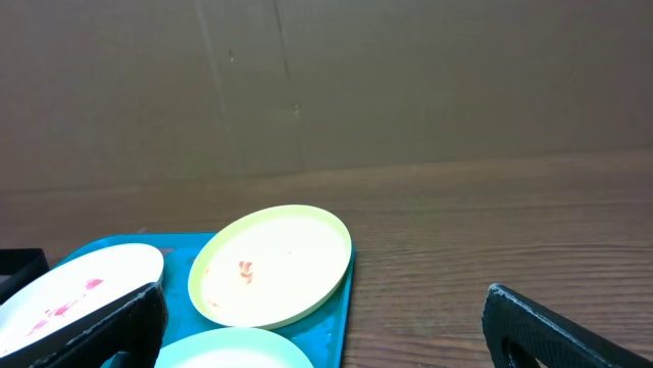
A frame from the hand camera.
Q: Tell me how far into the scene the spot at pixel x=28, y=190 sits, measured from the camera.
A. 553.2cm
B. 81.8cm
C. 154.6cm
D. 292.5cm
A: B.
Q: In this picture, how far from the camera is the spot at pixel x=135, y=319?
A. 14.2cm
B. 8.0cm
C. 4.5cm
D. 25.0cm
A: B.
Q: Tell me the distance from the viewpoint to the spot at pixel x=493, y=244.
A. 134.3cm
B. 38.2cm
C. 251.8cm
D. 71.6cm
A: B.
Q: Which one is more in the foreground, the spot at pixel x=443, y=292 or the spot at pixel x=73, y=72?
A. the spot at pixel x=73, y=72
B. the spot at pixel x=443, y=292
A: B.
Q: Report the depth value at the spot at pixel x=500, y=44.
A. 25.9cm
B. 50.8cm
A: B.
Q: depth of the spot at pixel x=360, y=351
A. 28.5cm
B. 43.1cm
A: A.
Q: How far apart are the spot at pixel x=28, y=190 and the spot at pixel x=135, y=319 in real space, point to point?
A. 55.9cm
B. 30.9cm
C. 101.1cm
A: C.
